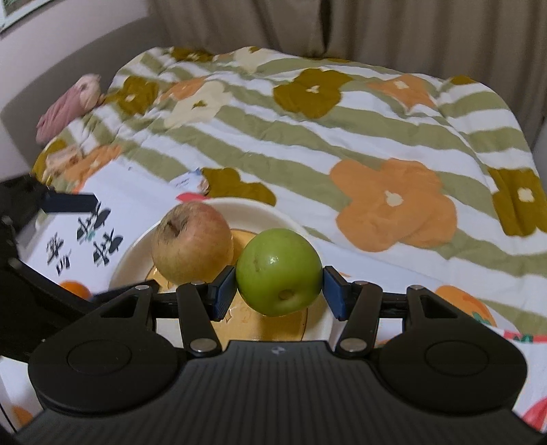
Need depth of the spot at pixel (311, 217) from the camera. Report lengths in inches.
about 19.0 in
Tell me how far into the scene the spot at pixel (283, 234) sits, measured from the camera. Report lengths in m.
about 0.136 m
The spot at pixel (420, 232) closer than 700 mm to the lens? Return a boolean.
true
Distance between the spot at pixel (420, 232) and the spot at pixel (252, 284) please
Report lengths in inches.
about 16.1 in
